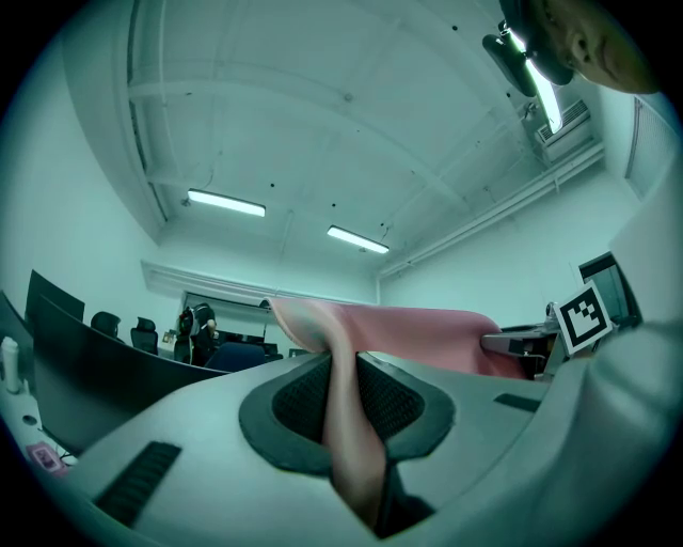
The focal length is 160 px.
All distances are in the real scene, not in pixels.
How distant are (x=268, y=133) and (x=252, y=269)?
254.4 centimetres

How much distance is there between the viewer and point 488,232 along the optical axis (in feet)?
6.96

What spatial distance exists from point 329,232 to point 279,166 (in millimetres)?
1266

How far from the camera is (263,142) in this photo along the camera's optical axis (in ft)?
5.56

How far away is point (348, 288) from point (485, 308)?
9.509 feet

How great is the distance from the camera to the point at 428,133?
152.3 cm

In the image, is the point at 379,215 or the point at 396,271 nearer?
the point at 379,215

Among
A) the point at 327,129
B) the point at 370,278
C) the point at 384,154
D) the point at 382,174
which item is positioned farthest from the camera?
the point at 370,278

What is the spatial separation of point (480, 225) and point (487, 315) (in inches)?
54.48

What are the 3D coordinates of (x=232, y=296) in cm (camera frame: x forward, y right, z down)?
(297.6, -228.4, 50.7)

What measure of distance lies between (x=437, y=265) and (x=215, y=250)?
181.61 inches

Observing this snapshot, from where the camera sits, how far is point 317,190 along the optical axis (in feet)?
8.12

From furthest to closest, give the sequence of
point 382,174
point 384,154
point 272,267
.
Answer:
1. point 272,267
2. point 382,174
3. point 384,154

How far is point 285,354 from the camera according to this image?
3164 millimetres

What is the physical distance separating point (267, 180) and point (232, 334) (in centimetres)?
300.9

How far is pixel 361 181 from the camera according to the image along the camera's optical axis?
2.29 meters

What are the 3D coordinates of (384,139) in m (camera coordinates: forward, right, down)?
(1.584, 0.514, -1.594)

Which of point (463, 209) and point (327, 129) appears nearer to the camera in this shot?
point (327, 129)

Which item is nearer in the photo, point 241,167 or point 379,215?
point 241,167

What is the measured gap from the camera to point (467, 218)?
2.33 m

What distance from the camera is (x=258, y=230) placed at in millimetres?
3262

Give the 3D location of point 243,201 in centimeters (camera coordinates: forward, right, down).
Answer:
(193.0, -135.1, -97.9)

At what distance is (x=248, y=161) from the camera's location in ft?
6.30
